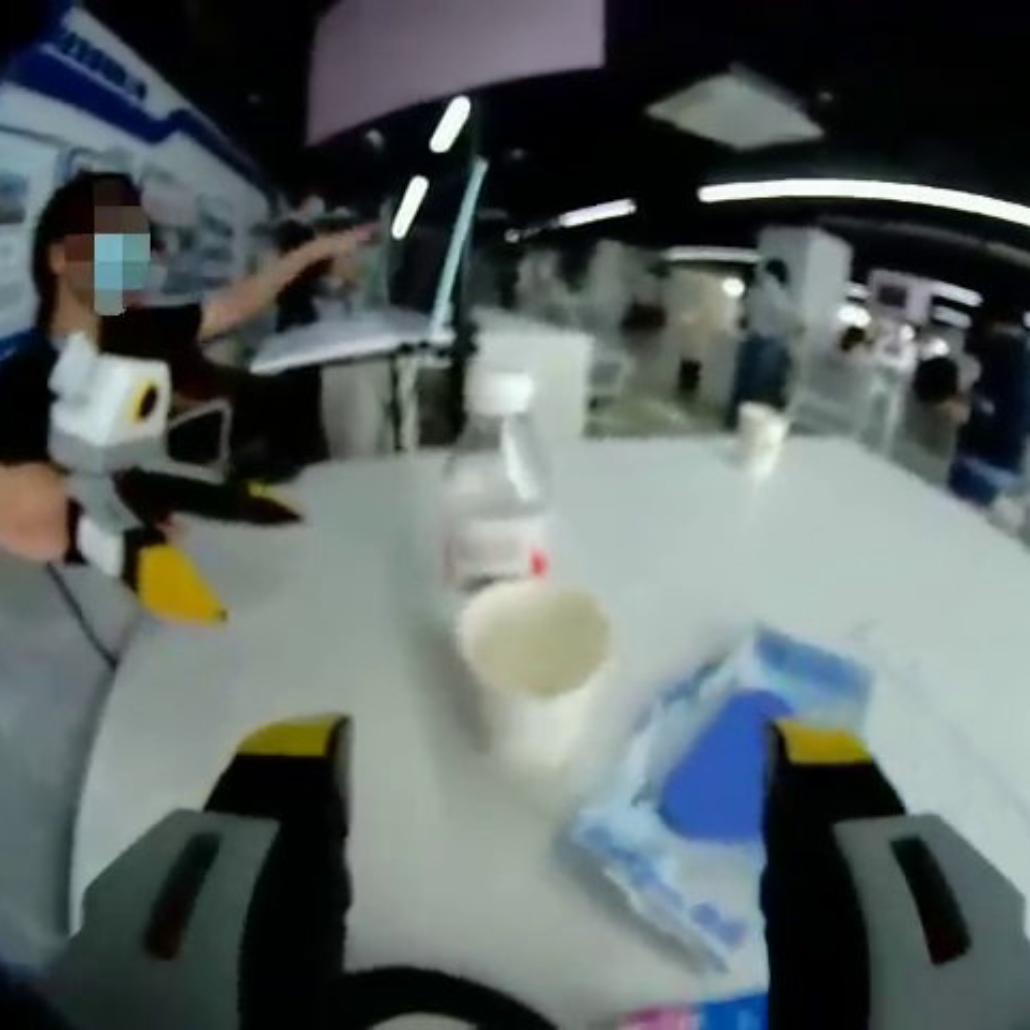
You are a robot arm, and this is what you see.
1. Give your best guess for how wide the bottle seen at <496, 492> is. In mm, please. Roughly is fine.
Something like 50 millimeters.
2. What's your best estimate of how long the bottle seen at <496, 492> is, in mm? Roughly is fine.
Probably 103 millimeters.
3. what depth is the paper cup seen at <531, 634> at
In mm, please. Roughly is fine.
It's roughly 231 millimeters from the lens.
